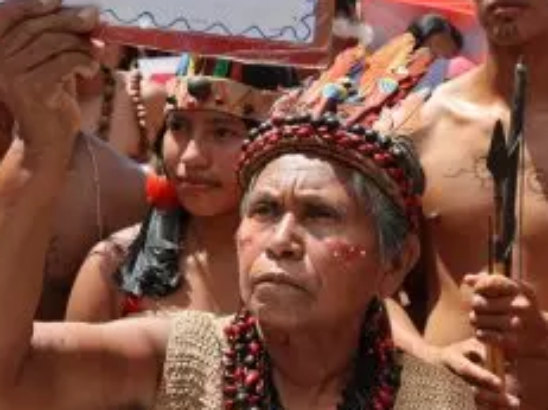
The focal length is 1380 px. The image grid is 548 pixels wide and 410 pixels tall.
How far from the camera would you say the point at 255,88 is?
137 inches

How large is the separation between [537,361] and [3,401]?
177 cm

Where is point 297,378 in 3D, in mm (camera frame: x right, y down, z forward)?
(41, 296, 2364)

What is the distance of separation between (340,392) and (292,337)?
0.42 ft

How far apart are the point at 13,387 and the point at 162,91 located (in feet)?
11.2

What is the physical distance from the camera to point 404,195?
236 centimetres

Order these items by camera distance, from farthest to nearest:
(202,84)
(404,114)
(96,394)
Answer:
(202,84), (404,114), (96,394)

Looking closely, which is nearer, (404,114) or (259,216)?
(259,216)

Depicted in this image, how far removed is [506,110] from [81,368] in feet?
5.58

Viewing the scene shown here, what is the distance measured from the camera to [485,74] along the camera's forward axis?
3.68 m

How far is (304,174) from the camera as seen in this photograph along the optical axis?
2318mm

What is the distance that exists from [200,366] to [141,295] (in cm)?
109

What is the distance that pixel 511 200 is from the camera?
2.46 m

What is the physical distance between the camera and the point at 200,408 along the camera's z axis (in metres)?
2.31

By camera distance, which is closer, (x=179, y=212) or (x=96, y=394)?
(x=96, y=394)

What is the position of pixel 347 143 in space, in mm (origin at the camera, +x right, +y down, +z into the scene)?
(125, -104, 2325)

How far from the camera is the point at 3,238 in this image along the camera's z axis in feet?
6.83

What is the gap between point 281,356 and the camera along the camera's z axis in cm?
236

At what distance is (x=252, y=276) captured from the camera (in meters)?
2.28

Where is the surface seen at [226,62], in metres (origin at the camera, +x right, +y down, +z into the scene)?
(-0.12, -0.35, 3.42)

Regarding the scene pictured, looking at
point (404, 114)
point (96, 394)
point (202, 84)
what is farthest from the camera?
point (202, 84)

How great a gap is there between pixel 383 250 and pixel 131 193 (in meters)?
1.84

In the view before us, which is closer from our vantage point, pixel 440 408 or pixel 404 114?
pixel 440 408
